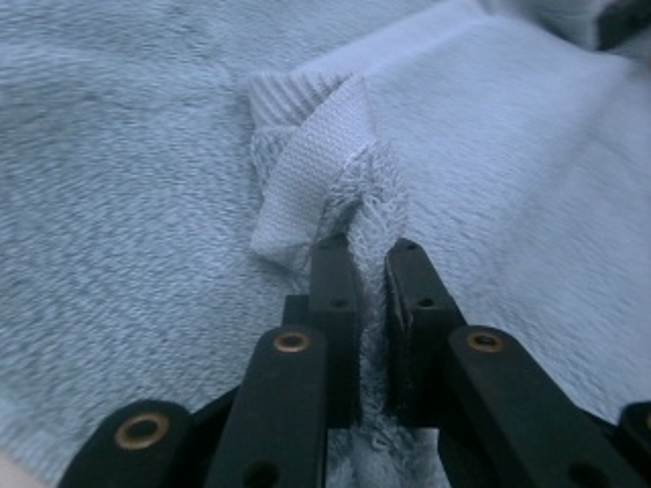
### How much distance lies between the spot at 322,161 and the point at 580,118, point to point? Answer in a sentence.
My estimate is 16.6 cm.

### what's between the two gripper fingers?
a pinched fold of cloth

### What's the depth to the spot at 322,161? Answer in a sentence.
The depth is 11.0 cm.

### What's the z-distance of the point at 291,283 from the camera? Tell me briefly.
About 12.2 cm from the camera.

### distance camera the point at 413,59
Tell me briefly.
Roughly 18.9 cm from the viewpoint.

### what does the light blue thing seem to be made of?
it looks like soft terry cloth.

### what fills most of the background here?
pale blue fluffy fabric

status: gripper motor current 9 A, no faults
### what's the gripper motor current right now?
9 A

